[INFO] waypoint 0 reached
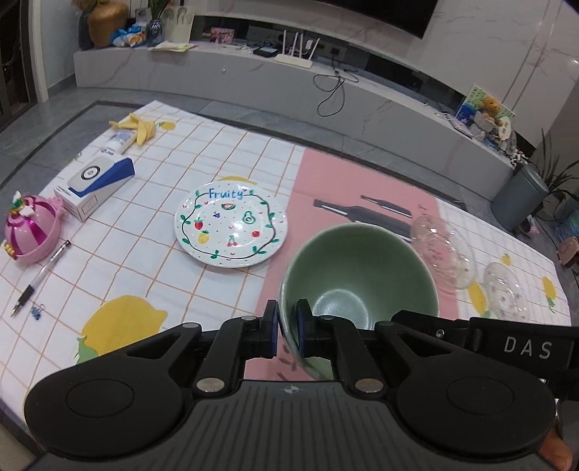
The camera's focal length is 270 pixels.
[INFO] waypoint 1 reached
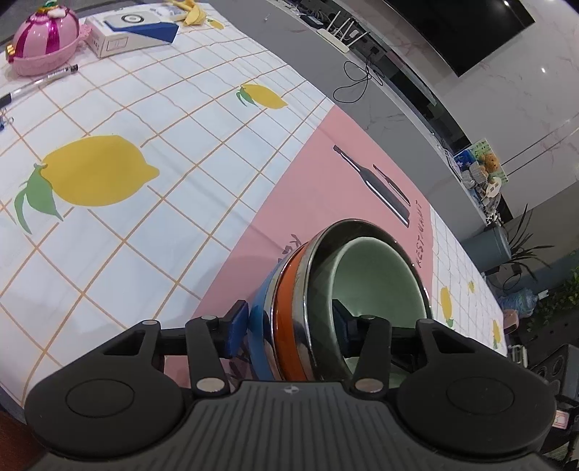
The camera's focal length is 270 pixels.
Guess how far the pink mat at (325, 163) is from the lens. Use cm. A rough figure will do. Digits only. 34
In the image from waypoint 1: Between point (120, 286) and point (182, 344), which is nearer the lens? point (182, 344)
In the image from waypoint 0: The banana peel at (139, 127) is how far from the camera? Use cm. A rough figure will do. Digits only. 40
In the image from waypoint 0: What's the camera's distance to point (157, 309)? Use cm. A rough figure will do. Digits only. 25
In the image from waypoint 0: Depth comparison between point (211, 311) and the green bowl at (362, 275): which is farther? point (211, 311)
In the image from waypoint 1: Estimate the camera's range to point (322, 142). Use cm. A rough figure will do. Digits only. 36
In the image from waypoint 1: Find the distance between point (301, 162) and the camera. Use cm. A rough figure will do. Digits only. 31
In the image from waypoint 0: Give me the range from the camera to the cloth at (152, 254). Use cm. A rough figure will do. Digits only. 29
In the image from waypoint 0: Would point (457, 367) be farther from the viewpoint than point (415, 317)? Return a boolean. False
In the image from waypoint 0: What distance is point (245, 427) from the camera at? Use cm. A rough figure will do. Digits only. 5
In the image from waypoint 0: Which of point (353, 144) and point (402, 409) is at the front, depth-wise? point (402, 409)
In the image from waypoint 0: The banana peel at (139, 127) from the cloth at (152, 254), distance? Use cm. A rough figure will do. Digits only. 26
